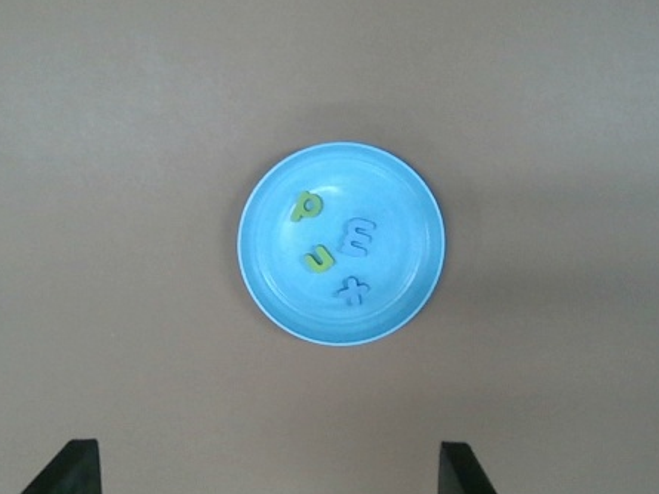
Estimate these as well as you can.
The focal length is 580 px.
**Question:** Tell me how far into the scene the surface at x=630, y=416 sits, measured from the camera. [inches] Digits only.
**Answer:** 24.6

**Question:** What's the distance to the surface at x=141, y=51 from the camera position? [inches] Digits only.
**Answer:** 21.5

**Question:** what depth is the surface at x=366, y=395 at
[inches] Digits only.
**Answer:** 24.0

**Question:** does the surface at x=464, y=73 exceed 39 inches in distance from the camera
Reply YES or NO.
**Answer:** NO.

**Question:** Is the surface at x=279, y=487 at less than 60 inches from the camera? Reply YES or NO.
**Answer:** YES.

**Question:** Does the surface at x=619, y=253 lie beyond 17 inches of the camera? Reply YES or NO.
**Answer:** YES.

